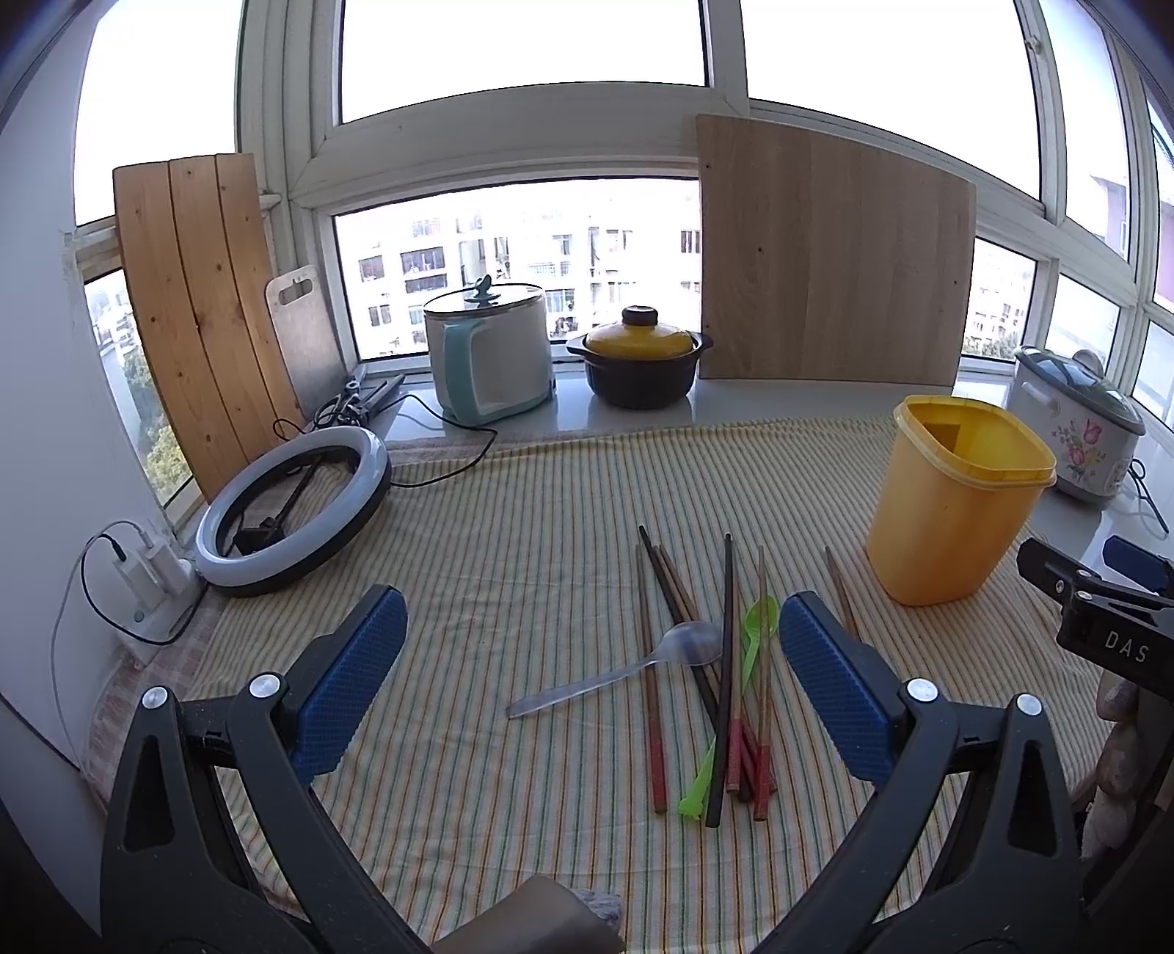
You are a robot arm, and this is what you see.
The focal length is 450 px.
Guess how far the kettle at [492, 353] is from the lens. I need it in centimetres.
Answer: That's 50.4 centimetres.
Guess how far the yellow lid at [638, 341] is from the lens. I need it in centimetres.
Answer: That's 54.1 centimetres.
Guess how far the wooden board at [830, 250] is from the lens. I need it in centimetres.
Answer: That's 55.4 centimetres.
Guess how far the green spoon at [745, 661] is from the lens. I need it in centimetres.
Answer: That's 26.6 centimetres.
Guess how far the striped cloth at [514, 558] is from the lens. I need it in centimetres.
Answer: That's 36.2 centimetres.
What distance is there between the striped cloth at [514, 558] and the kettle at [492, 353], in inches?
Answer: I'd say 10.0 inches.
